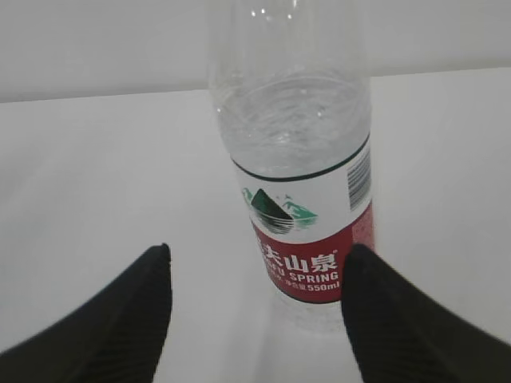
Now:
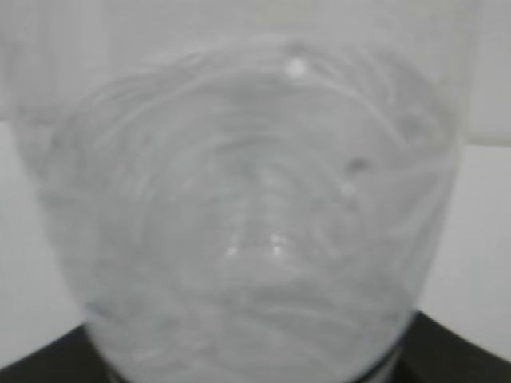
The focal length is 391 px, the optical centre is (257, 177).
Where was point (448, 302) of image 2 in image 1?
[449, 198]
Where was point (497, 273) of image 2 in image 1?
[491, 173]
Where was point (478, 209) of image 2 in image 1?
[479, 126]
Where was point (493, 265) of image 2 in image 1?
[489, 168]
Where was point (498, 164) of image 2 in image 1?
[500, 88]
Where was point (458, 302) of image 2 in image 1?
[457, 197]
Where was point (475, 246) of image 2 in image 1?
[474, 155]
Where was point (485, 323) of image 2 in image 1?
[479, 210]
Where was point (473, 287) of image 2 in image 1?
[471, 186]
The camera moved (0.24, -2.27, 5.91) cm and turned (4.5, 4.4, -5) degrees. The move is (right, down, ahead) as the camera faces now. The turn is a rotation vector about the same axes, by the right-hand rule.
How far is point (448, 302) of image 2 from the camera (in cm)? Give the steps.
In image 1: (449, 198)
Lens distortion: small
Corrected for the turn = (449, 198) rotated by (-4.5, -4.4, 5) degrees = (411, 243)
Shift in y = 243 − 302 = -59 px
Pixels from centre = 243 − 177 = 66 px
Depth = (focal length × move down − pixels from centre × move ahead) / shift = (391 × (-2.27) − 66 × 5.91) / (-59) = (-887.57 − 390.06) / (-59) = -1277.63 / (-59) = 21.7 cm
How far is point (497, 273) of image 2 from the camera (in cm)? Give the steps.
In image 1: (491, 173)
Lens distortion: small
Corrected for the turn = (491, 173) rotated by (-4.5, -4.4, 5) degrees = (451, 222)
Shift in y = 222 − 273 = -51 px
Pixels from centre = 222 − 177 = 45 px
Depth = (focal length × move down − pixels from centre × move ahead) / shift = (391 × (-2.27) − 45 × 5.91) / (-51) = (-887.57 − 265.95) / (-51) = -1153.52 / (-51) = 22.6 cm
